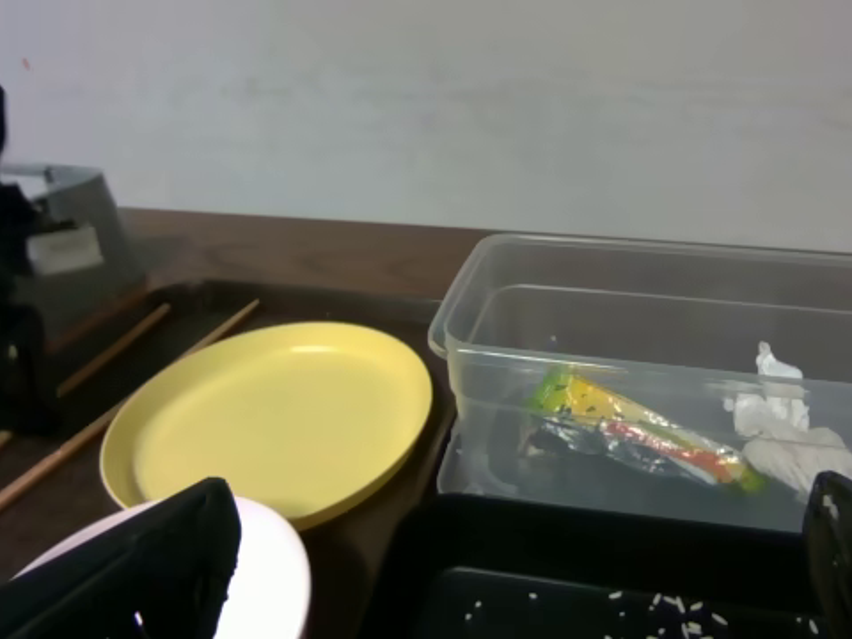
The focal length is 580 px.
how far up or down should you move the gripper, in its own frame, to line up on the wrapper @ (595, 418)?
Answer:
Down by 3.5 inches
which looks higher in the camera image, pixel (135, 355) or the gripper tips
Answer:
Pixel (135, 355)
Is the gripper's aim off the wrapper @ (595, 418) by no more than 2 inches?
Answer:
No
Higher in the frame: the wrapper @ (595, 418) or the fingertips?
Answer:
The wrapper @ (595, 418)
